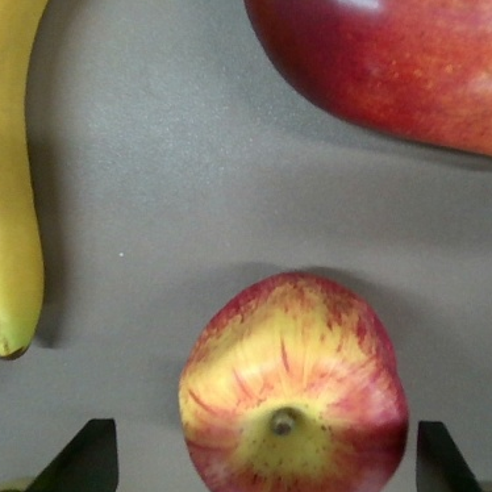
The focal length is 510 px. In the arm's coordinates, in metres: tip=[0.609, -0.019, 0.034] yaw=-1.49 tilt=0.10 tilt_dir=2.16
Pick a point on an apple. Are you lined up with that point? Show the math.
Apple: pixel (453, 49)
Going straight down, the gripper lands at: (266, 449)
Error right in the image ≈ 0.053 m
Error up in the image ≈ 0.116 m
Image right, in the arm's axes = (cos(yaw), sin(yaw)) = (cos(-1.49), sin(-1.49)) = (0.081, -0.997)
Image up, in the arm's axes = (-sin(yaw), cos(yaw)) = (0.997, 0.081)
Move = error right × image right + error up × image up = 0.053 × (0.081, -0.997) + 0.116 × (0.997, 0.081) = (0.120, -0.043) m
New position = tip + move = (0.609, -0.019) + (0.120, -0.043) = (0.729, -0.062) m
Distance to move = √(0.120² + (-0.043)²) = 0.127 m
Lined up (within 0.02 m)? 0.127 ≥ 0.02, so no
